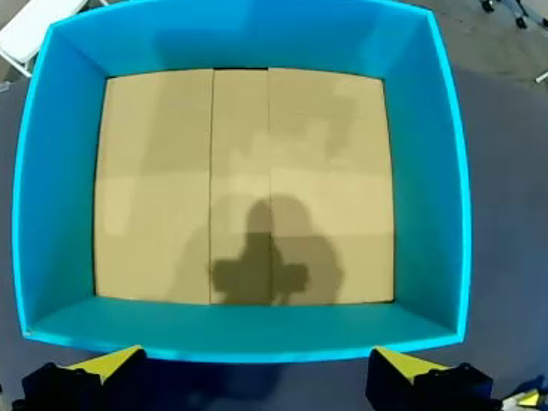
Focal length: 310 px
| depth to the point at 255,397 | 12.7 inches |
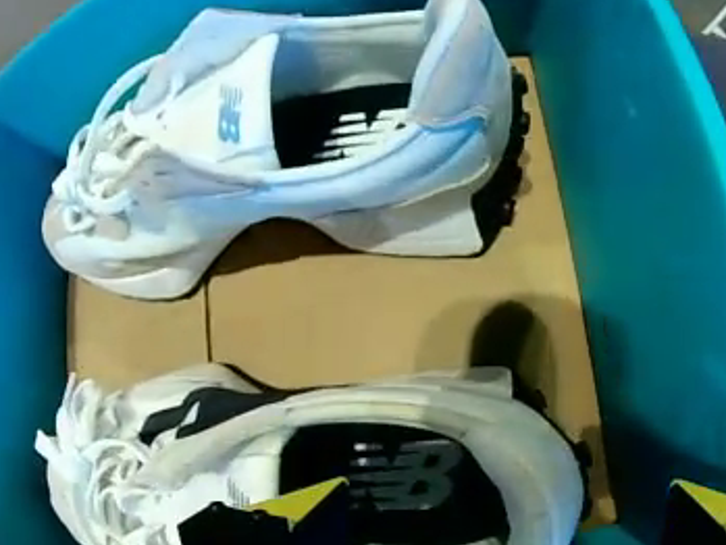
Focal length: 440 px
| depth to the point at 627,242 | 5.5 inches |
